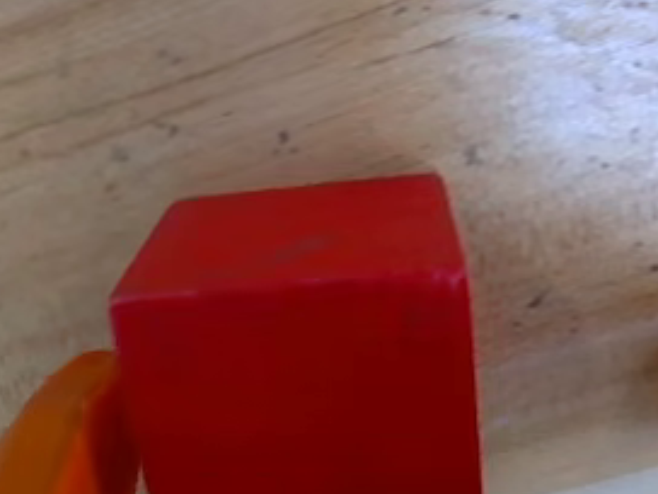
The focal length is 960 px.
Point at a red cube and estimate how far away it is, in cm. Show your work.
Location: (291, 323)
Opposite edges: (126, 402), (473, 370)
Apparent size = √((473 - 126)² + (402 - 370)²) = 348 px
Real size ≈ 3.9 cm
Distance = focal length × real size / apparent size = 960 × 3.9 / 348 = 10.8 cm
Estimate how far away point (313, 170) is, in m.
0.138
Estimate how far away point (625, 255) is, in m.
0.142
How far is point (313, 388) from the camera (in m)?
0.106
